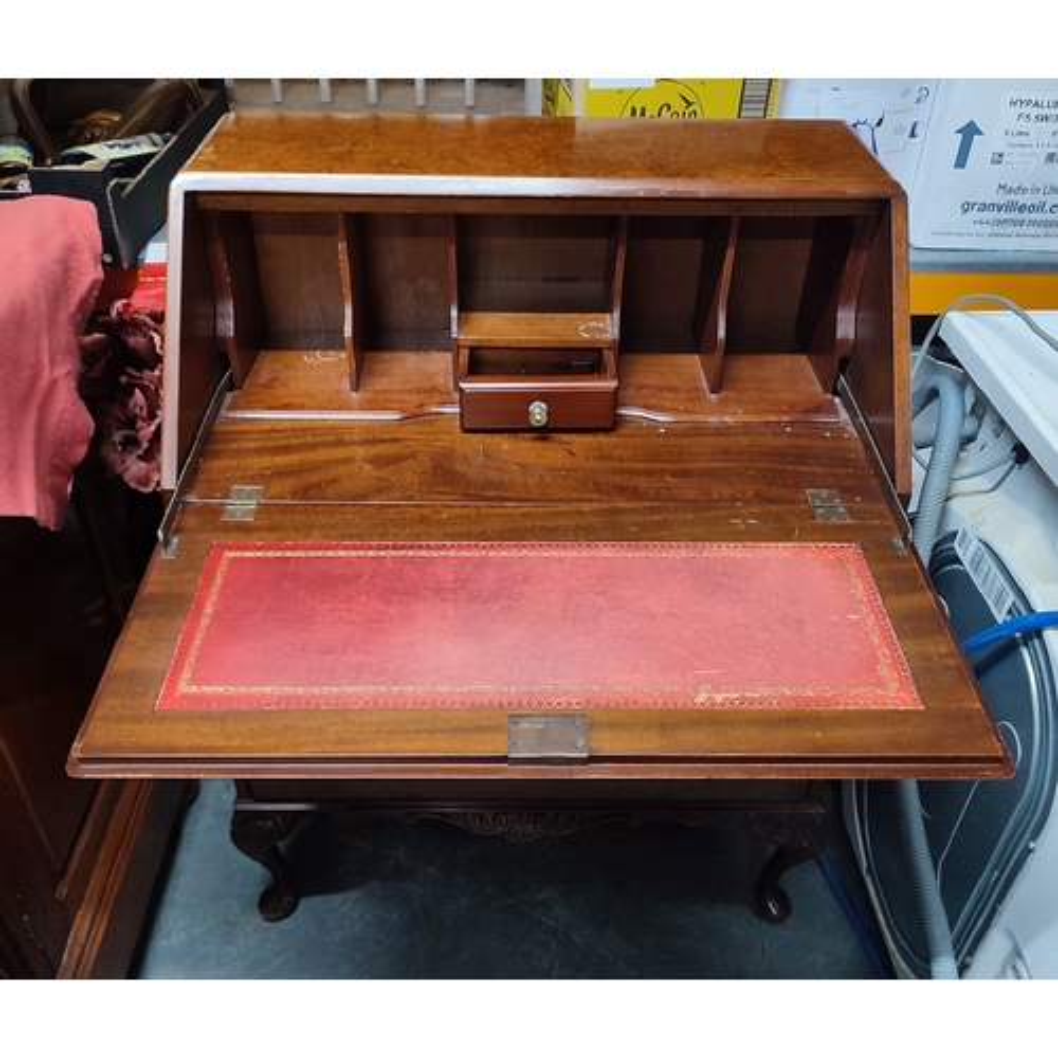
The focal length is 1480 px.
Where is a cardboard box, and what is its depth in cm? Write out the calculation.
Position in the image: (661, 98)
Edges: (544, 98), (775, 98)
Apparent size = 775 - 544 = 231 px
Actual size ~ 28.7 cm
Distance = focal length * actual size / apparent size = 1480 * 28.7 / 231 = 183.9 cm
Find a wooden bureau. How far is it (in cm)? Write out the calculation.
Position in the image: (540, 432)
Edges: (166, 420), (908, 489)
Apparent size = sqrt((908 - 166)**2 + (489 - 420)**2) = 745 px
Actual size ~ 76.1 cm
Distance = focal length * actual size / apparent size = 1480 * 76.1 / 745 = 151.2 cm
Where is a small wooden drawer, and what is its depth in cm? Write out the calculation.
Position in the image: (536, 371)
Edges: (455, 369), (616, 373)
Apparent size = sqrt((616 - 455)**2 + (373 - 369)**2) = 161 px
Actual size ~ 16.9 cm
Distance = focal length * actual size / apparent size = 1480 * 16.9 / 161 = 155.4 cm
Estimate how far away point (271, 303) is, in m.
1.607
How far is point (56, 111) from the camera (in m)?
2.030
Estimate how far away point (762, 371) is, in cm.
161.8
